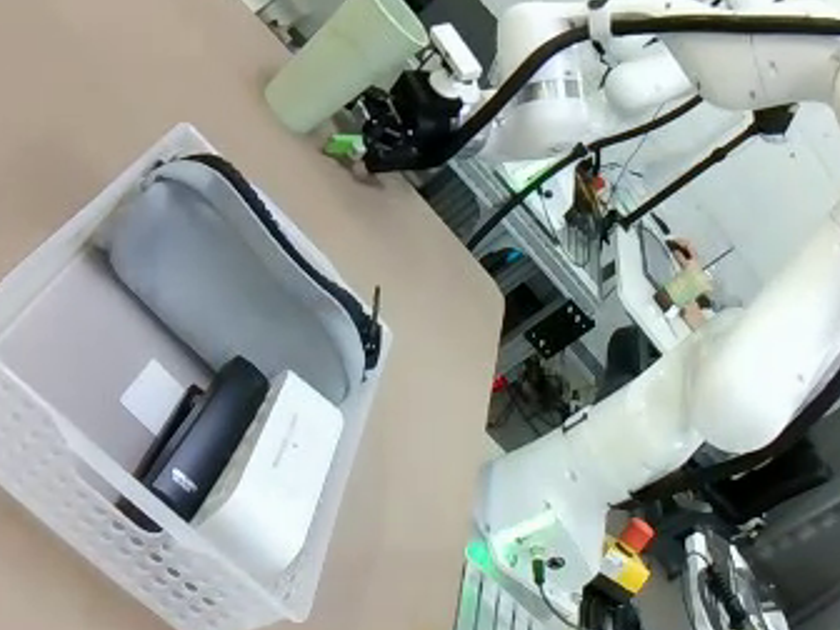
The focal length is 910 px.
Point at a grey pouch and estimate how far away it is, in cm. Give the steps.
Location: (206, 251)
Opposite edges: (142, 189), (347, 394)
Size in the image = sqrt((347 - 142)^2 + (394 - 189)^2) = 290 px
Physical size: about 18.1 cm
Depth = focal length * physical size / size in the image = 910 * 18.1 / 290 = 56.8 cm
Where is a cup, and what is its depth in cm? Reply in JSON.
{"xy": [371, 38], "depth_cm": 81.0}
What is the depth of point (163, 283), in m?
0.557
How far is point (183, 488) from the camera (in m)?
0.472
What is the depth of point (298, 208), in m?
0.812
